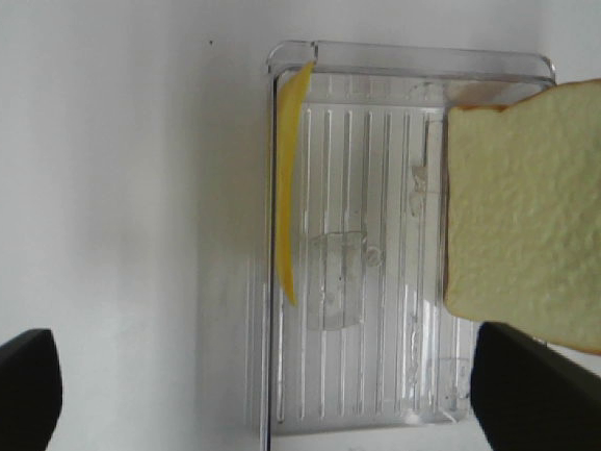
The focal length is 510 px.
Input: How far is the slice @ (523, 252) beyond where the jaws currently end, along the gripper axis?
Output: 103 mm
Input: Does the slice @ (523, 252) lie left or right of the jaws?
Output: right
